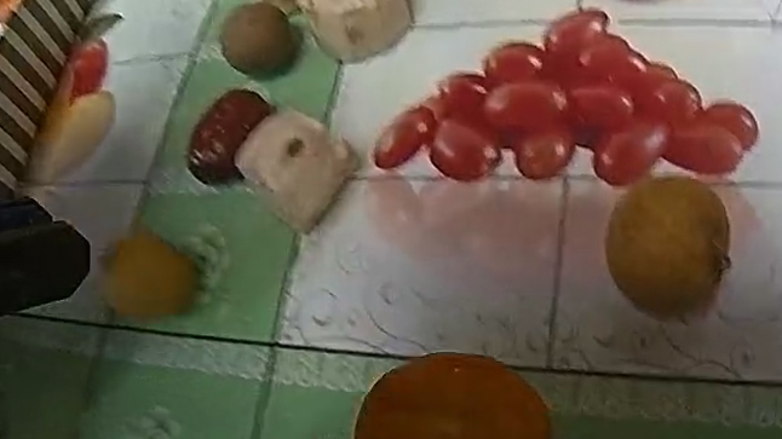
Work out how far the brown fruit @ (x=665, y=248) is from the camera's viewpoint. No need to be exact. Tell me briefly.
14cm, roughly.

Let me check the distance from the brown fruit @ (x=665, y=248) to the orange @ (x=449, y=434). No need to be exact. Tell me briefly.
Straight line: 6cm.

What is the distance between the camera and the orange @ (x=449, y=434)? No need to be exact. Tell me briefly.
11cm.

